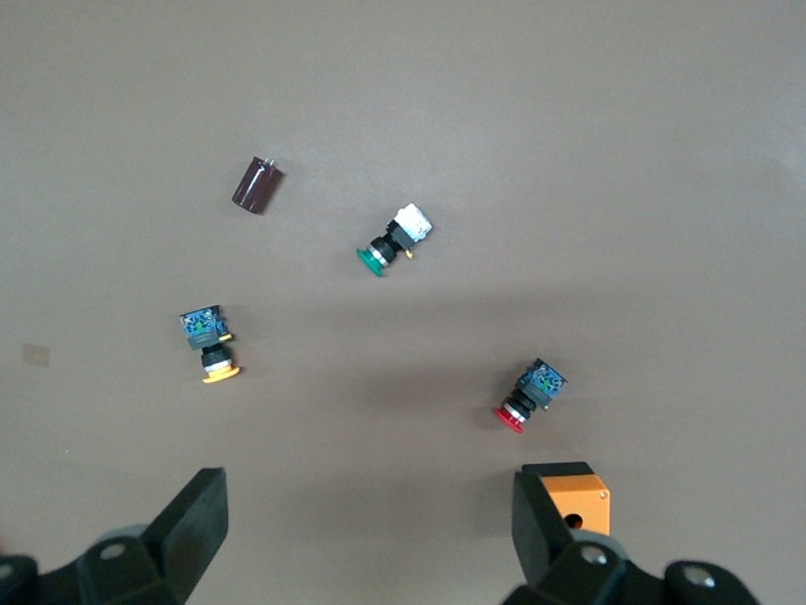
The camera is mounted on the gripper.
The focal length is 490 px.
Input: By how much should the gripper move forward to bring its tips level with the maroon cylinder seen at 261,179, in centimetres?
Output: Around 34.4 cm forward.
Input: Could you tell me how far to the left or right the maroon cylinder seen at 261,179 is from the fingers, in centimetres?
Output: 13.1 cm to the left, approximately.
